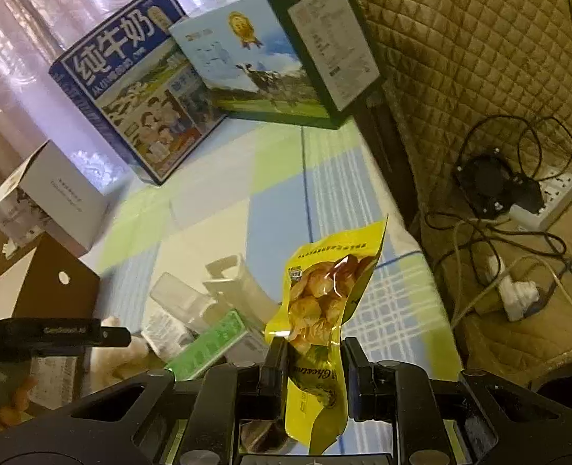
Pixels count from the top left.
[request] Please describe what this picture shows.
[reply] A black gripper holds a shiny yellow snack packet above a table with a checked cloth, on which boxes and other items are placed, while cables and a power strip lie to the right.
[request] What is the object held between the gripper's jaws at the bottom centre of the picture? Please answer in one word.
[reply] Packet
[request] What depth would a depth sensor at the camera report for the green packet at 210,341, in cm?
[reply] 28.8cm
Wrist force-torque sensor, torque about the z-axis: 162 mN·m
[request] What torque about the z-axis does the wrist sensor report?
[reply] 162 mN·m
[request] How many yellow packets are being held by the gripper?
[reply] The gripper is holding one yellow packet.
